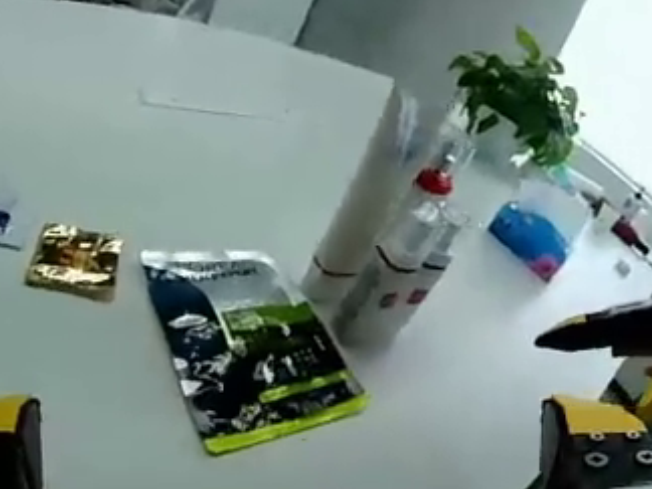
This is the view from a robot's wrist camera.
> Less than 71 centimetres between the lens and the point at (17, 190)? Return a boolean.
true
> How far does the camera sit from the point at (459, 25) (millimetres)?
About 2630 millimetres.
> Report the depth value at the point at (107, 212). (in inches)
The camera is 12.6 inches from the point at (107, 212).
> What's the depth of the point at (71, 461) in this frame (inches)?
Estimated at 6.6 inches.
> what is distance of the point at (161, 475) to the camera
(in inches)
Roughly 7.4 inches.
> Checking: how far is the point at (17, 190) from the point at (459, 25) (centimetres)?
approx 303.8 centimetres
